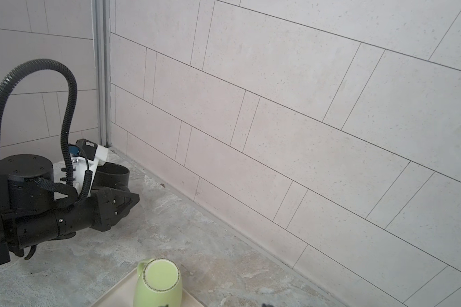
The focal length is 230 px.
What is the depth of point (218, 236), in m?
0.614
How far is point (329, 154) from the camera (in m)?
0.468
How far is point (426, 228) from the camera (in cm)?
43.1
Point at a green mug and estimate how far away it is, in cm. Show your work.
Pixel: (158, 291)
Opposite edges: (134, 294), (182, 294)
Size in pixels = 182 − 134 = 48 px
True size ≈ 7.5 cm
Depth = focal length × true size ÷ size in pixels = 230 × 7.5 ÷ 48 = 35.9 cm
